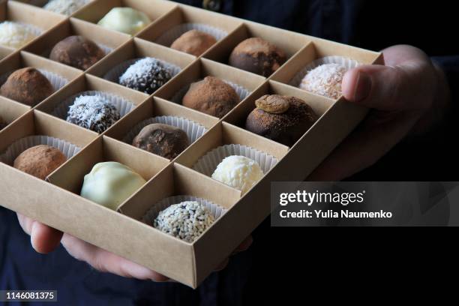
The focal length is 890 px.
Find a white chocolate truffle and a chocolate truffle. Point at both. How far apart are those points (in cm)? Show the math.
White chocolate truffle: pixel (111, 184), depth ≈ 39.9 cm
Chocolate truffle: pixel (281, 118), depth ≈ 43.2 cm
Gap across the image ≈ 8.4 cm
Depth gap = 43.2 - 39.9 = 3.3 cm
Straight-line distance = √(gap across the image² + depth gap²) = √(8.4² + 3.3²) = 9.0 cm
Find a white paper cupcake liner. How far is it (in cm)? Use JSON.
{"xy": [232, 151], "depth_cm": 43.4}
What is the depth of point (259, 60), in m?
0.472
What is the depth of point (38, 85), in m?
0.454
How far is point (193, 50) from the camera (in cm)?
48.6
